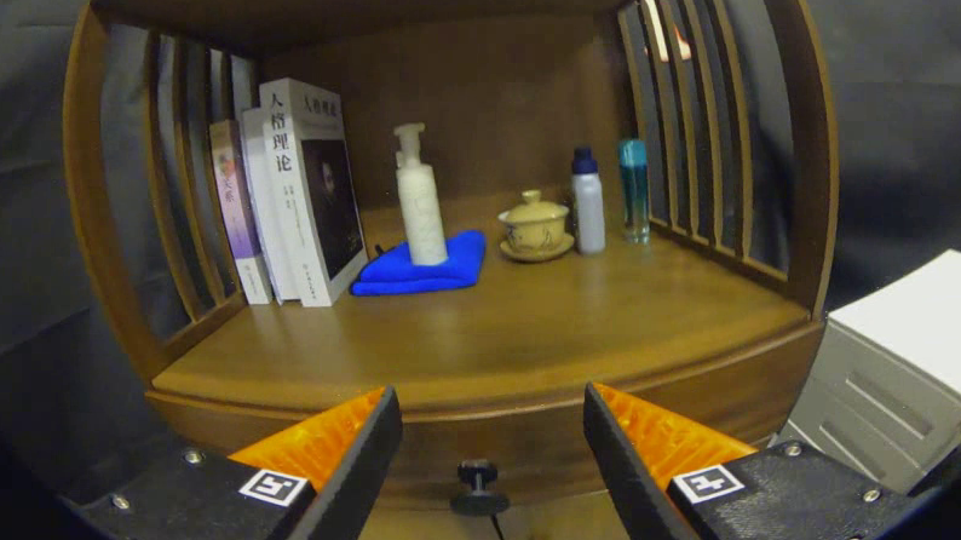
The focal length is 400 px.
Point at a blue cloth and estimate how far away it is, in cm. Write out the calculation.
Pixel: (387, 279)
Edge pixels: (359, 279), (483, 255)
Apparent span = sqrt((483 - 359)**2 + (279 - 255)**2) = 126 px
Real span ~ 13.6 cm
Depth = focal length * real span / apparent span = 400 * 13.6 / 126 = 43.2 cm
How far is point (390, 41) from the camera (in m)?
0.473
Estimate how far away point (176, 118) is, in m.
0.285
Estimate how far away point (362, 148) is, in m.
0.505
